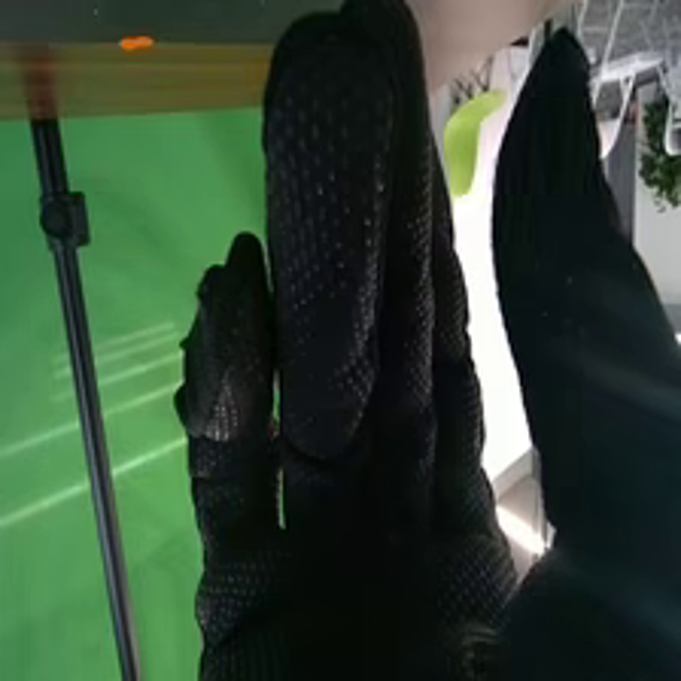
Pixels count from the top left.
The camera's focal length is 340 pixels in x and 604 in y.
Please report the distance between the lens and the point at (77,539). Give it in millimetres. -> 1087 mm
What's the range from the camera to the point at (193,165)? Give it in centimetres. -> 112.6 cm
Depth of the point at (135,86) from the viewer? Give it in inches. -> 11.9 in
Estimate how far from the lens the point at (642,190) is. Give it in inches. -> 153.0 in
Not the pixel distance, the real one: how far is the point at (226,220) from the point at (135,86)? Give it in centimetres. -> 92.0 cm
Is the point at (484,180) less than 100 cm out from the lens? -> no
